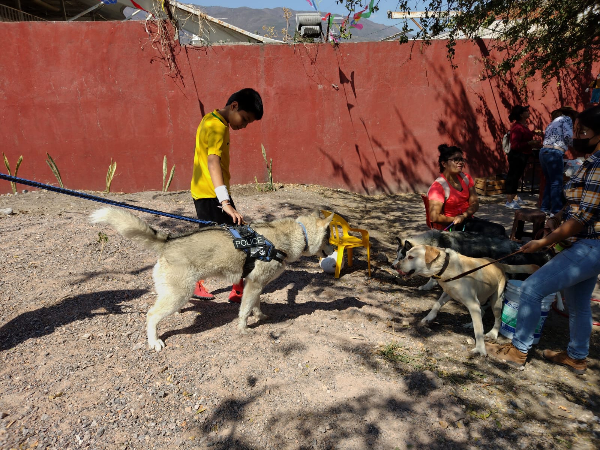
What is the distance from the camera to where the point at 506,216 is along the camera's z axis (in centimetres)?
766

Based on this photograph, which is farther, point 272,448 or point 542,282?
point 542,282

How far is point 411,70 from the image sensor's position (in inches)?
352

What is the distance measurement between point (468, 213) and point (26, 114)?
29.7 feet

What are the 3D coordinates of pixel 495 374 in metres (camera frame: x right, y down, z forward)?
(1.73, 1.32, 3.26)

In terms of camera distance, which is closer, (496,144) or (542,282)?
(542,282)

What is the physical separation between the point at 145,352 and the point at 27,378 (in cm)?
87

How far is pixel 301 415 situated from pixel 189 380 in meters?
0.98

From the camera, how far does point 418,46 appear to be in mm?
8820

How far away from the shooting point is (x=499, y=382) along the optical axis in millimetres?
3154

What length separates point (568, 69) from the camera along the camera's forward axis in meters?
9.44

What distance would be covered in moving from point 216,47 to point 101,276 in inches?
236

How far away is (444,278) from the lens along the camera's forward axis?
11.5 feet

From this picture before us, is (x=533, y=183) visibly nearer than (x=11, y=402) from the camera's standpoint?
No

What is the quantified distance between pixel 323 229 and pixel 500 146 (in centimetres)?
780

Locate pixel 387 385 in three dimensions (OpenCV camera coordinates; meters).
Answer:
(0.72, 1.33, 3.04)

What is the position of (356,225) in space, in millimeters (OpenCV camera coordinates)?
(1086, 0, 7148)

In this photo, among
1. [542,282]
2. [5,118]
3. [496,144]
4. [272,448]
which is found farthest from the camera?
[496,144]

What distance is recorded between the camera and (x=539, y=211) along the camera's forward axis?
480 cm

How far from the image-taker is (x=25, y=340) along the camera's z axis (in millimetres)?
3354

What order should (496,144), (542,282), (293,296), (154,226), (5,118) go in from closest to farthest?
(542,282)
(293,296)
(154,226)
(5,118)
(496,144)

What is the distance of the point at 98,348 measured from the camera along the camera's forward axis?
11.0 ft

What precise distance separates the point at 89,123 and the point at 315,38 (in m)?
5.60
